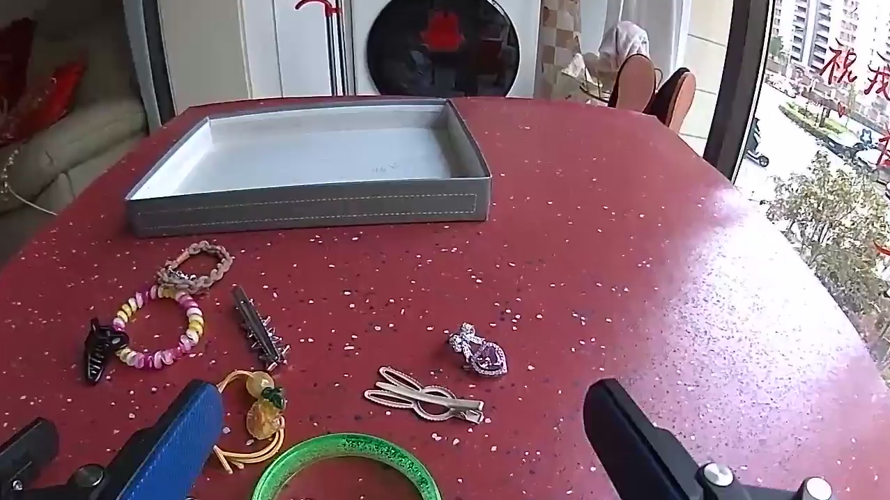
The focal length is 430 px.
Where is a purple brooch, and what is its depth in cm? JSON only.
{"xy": [484, 356], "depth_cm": 20.9}
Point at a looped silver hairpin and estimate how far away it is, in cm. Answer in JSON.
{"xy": [399, 391], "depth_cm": 20.0}
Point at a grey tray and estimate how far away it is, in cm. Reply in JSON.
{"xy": [313, 161], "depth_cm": 40.4}
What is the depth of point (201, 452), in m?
0.088
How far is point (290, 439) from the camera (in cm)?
18.0
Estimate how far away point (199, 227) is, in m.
0.310
